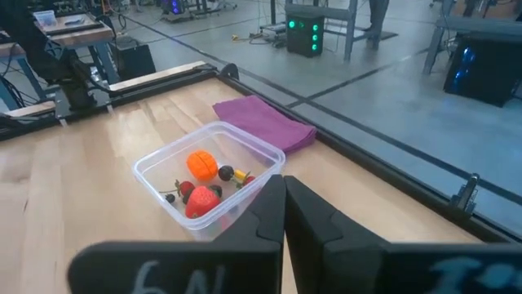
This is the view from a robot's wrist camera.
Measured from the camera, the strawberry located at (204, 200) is 34.8 centimetres away.
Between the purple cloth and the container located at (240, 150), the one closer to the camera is the container.
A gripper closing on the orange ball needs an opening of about 5.3 centimetres.
